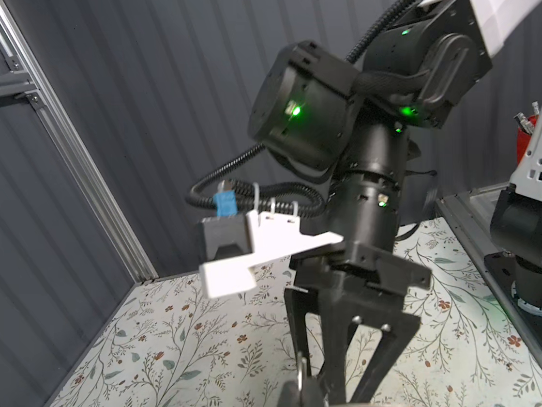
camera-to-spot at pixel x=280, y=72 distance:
21.3cm
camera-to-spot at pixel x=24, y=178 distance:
64.7cm
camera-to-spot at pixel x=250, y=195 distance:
21.6cm
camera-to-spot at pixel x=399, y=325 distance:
19.5cm
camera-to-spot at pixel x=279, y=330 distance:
51.2cm
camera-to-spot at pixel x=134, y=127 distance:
71.5cm
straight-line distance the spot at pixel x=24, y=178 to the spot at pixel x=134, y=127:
21.1cm
